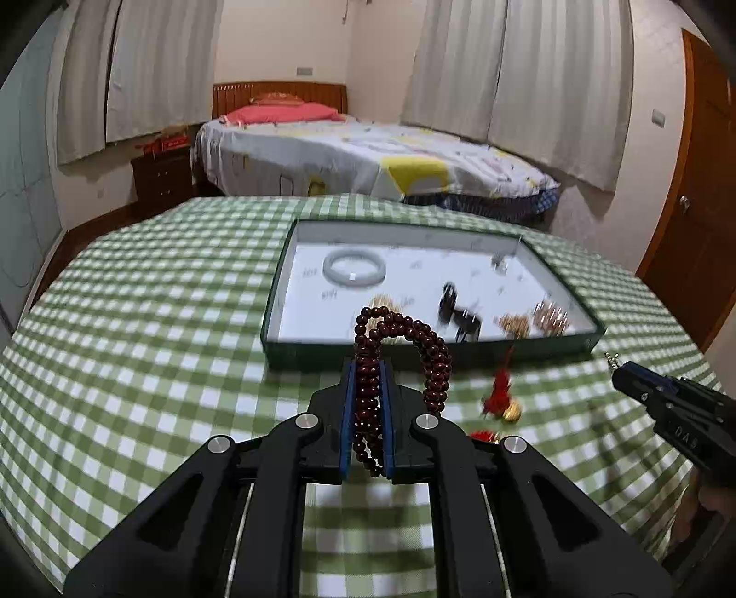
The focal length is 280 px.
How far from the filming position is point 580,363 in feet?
0.759

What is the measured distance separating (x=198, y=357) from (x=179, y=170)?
2.043 meters

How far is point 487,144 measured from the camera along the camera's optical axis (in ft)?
5.284

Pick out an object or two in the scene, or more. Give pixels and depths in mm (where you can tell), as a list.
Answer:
- tray (276, 300): 230 mm
- bead strand (400, 350)

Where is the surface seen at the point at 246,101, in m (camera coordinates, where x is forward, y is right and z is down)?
(1.818, -1.032, -1.648)

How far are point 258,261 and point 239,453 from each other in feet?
0.931

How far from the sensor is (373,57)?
197.4 centimetres

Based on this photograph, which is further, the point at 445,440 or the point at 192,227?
the point at 192,227

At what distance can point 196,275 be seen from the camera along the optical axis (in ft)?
0.927

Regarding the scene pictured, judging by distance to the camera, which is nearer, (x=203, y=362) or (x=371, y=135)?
(x=203, y=362)

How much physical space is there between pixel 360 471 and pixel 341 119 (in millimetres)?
2458

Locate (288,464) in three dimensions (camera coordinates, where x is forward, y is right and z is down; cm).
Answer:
(5.7, -1.9, 4.0)

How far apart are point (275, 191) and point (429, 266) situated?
775 millimetres

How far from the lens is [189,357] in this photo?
0.640 ft

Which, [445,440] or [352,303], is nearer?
[445,440]

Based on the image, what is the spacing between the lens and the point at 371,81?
212.9 cm

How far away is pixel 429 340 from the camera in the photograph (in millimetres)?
126

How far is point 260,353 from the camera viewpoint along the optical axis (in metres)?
0.212
